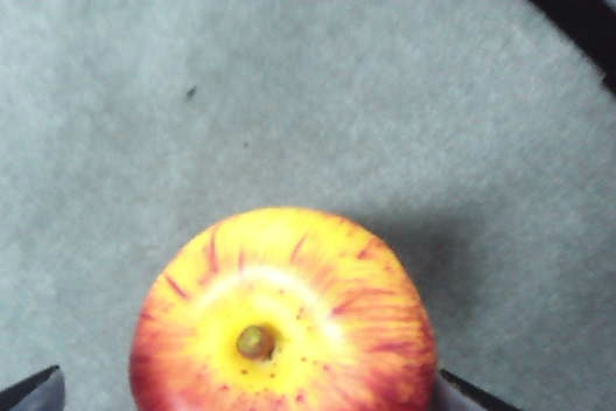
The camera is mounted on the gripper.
Which way and how far, horizontally and vertically, to line the fingers up with the apple? Roughly is fine.

Right 1 cm; up 2 cm.

